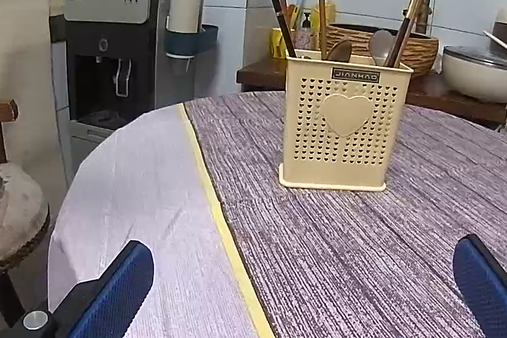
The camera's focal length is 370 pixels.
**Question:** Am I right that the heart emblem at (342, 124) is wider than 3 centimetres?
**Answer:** yep

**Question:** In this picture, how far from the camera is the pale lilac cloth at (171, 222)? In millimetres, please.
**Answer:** 346 millimetres

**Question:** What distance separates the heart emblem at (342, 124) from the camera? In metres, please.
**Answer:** 0.416 metres

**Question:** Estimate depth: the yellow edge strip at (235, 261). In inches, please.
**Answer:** 12.1 inches

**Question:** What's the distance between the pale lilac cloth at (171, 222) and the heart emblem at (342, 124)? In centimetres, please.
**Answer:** 21.1 centimetres

